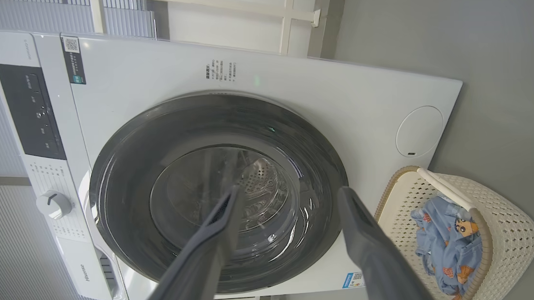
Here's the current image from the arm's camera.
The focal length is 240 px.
Quick check: width of the dial at <51, 204>?
2.3 in.

I want the one farther from the camera, the dark sticker at <73, 60> or the dial at <51, 204>.
The dial.

Which one's nearer, the washing machine at <312, 92> or the brand name Hisense at <84, 271>?
The washing machine.

For the log: distance between the dark sticker at <73, 60> and the control panel at <30, 111>?
4.9 in.

